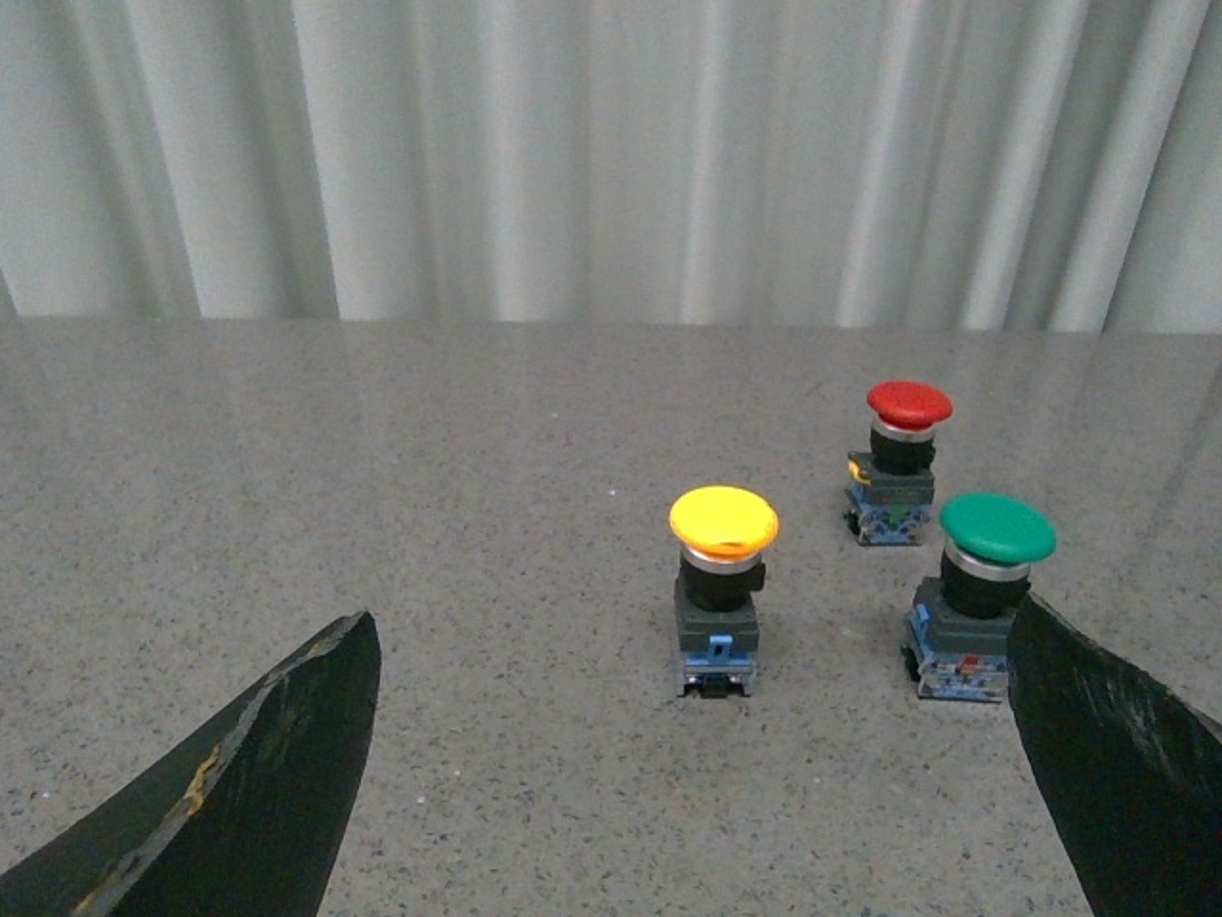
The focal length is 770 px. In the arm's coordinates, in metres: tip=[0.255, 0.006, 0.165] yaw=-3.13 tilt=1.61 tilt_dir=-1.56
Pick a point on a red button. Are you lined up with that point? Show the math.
Red button: pixel (909, 405)
Going straight down, the gripper lands: below the image
Error right in the image: about 0.129 m
Error up in the image: about 0.241 m
Image right, in the arm's axes = (cos(yaw), sin(yaw)) = (cos(-3.13), sin(-3.13)) = (-1.000, -0.012)
Image up, in the arm's axes = (-sin(yaw), cos(yaw)) = (0.012, -1.000)
Move = error right * image right + error up * image up = 0.129 * (-1.000, -0.012) + 0.241 * (0.012, -1.000) = (-0.126, -0.243) m
Target = tip + move = (0.255, 0.006) + (-0.126, -0.243) = (0.129, -0.237) m
Distance to move = sqrt((-0.126)^2 + (-0.243)^2) = 0.274 m
Lined up (within 0.02 m)? 0.274 >= 0.02, so no
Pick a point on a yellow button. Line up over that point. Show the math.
Yellow button: pixel (728, 524)
Going straight down, the gripper lands: below the image
Error right in the image: about 0.034 m
Error up in the image: about 0.150 m
Image right, in the arm's axes = (cos(yaw), sin(yaw)) = (cos(-3.13), sin(-3.13)) = (-1.000, -0.012)
Image up, in the arm's axes = (-sin(yaw), cos(yaw)) = (0.012, -1.000)
Move = error right * image right + error up * image up = 0.034 * (-1.000, -0.012) + 0.150 * (0.012, -1.000) = (-0.032, -0.150) m
Target = tip + move = (0.255, 0.006) + (-0.032, -0.150) = (0.223, -0.144) m
Distance to move = sqrt((-0.032)^2 + (-0.150)^2) = 0.153 m
Lined up before moving (within 0.02 m)? 0.153 >= 0.02, so no
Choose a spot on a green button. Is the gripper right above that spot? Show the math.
Green button: pixel (995, 526)
Going straight down, the gripper lands: below the image
Error right in the image: about 0.125 m
Error up in the image: about 0.141 m
Image right, in the arm's axes = (cos(yaw), sin(yaw)) = (cos(-3.13), sin(-3.13)) = (-1.000, -0.012)
Image up, in the arm's axes = (-sin(yaw), cos(yaw)) = (0.012, -1.000)
Move = error right * image right + error up * image up = 0.125 * (-1.000, -0.012) + 0.141 * (0.012, -1.000) = (-0.123, -0.142) m
Target = tip + move = (0.255, 0.006) + (-0.123, -0.142) = (0.132, -0.136) m
Distance to move = sqrt((-0.123)^2 + (-0.142)^2) = 0.188 m
Lined up (within 0.02 m)? 0.188 >= 0.02, so no
